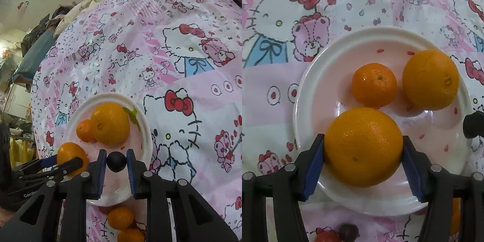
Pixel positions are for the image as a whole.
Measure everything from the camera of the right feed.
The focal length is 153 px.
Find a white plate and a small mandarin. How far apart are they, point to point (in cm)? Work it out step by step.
White plate: at (322, 79), depth ≈ 13.9 cm
Small mandarin: at (374, 85), depth ≈ 13.0 cm
Gap across the image ≈ 4.8 cm
Depth gap = 13.9 - 13.0 = 0.9 cm
Distance = √(gap across the image² + depth gap²) = √(4.8² + 0.9²) = 4.9 cm
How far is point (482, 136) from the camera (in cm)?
10.2
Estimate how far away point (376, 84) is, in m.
0.13
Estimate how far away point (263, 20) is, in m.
0.14
